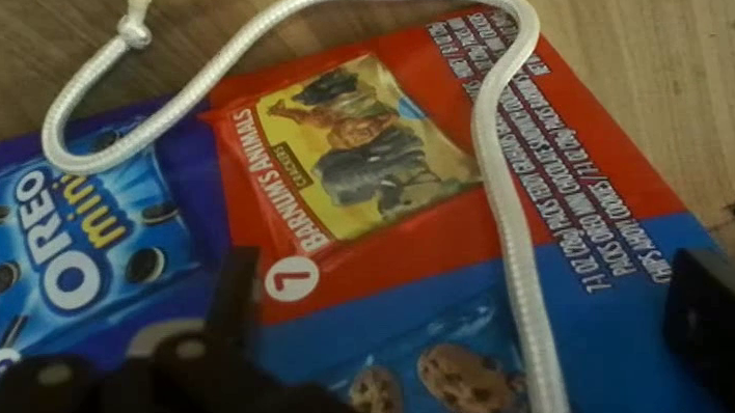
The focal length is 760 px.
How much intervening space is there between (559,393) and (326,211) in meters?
0.080

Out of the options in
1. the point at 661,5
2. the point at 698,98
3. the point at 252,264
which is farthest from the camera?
the point at 698,98

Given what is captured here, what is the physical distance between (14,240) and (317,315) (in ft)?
0.348

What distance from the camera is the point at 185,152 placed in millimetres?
238

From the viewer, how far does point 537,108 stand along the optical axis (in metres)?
0.223

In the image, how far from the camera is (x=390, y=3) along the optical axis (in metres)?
0.262

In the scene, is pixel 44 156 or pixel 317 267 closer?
pixel 317 267

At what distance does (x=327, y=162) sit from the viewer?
0.727ft

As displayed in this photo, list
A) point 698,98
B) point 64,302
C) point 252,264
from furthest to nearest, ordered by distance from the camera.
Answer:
point 698,98, point 64,302, point 252,264

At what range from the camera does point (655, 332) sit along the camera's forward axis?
0.167 m

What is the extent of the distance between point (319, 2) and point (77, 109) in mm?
95

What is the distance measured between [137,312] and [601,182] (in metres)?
0.125

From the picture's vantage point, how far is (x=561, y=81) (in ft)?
0.761

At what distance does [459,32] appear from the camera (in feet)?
0.841

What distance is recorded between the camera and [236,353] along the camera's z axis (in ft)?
0.376

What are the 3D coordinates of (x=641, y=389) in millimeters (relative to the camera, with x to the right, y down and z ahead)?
(55, 37, 159)

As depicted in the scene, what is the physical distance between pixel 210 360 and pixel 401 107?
13.6cm

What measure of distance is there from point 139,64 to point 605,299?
0.173 metres

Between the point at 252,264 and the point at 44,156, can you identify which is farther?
the point at 44,156

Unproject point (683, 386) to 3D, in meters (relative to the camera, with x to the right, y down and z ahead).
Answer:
(0.063, 0.036, 0.158)

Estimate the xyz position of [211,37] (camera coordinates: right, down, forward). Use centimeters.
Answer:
(-5.4, -5.9, 25.9)

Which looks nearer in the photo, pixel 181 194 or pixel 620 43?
pixel 181 194

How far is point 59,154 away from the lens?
244mm
